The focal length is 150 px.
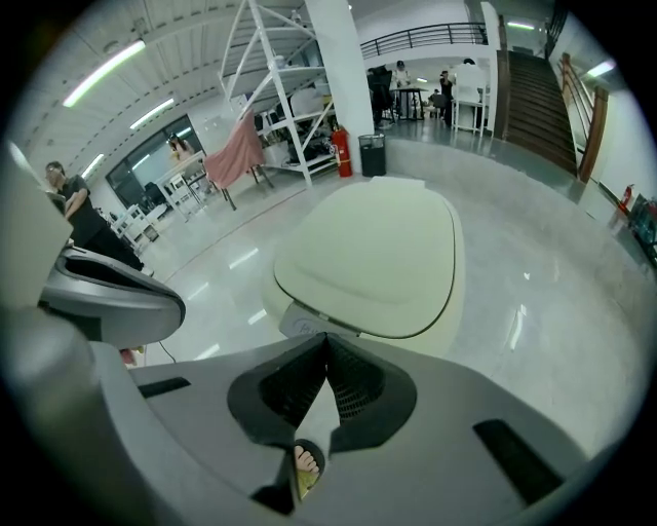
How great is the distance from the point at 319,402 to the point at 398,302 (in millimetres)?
426

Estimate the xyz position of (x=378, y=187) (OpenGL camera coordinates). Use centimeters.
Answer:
(8.3, 11.9, -23.4)

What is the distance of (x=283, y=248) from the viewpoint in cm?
18.9

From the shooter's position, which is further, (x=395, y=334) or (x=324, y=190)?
(x=324, y=190)

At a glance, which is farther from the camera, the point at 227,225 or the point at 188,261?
the point at 227,225

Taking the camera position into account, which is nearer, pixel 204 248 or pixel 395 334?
pixel 395 334

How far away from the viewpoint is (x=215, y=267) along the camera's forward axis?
84.2cm

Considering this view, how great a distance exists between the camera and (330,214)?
0.214 metres

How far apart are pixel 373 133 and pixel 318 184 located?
68.7cm

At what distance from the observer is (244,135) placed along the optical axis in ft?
3.713

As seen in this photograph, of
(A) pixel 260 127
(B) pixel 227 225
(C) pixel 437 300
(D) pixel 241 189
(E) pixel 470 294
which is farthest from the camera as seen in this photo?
(A) pixel 260 127

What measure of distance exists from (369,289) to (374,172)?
133.7 centimetres

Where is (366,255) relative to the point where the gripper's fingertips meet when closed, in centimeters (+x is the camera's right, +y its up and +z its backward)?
(4.7, 5.8, -4.9)

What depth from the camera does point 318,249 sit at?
17.6 cm

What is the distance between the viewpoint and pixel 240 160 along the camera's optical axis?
1.247 meters

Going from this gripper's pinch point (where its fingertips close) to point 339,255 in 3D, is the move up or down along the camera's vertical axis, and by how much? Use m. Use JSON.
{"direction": "up", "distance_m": 0.058}

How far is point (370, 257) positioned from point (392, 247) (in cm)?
2.7

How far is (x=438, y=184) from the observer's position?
3.063 feet

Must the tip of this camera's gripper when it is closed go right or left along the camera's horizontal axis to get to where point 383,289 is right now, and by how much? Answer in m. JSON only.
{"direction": "right", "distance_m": 0.055}

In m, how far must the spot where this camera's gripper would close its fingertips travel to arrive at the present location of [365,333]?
0.041

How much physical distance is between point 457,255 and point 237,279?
2.781 ft

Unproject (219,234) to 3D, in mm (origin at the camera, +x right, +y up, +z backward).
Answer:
(-905, 209, -1132)

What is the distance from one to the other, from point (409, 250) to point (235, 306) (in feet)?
2.349

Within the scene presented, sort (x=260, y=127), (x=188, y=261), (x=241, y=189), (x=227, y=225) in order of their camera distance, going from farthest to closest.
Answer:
1. (x=260, y=127)
2. (x=241, y=189)
3. (x=227, y=225)
4. (x=188, y=261)

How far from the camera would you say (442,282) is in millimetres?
118

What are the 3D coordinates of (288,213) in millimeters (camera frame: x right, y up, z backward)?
(-276, 334, -1065)

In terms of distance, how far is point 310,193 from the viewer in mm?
1216
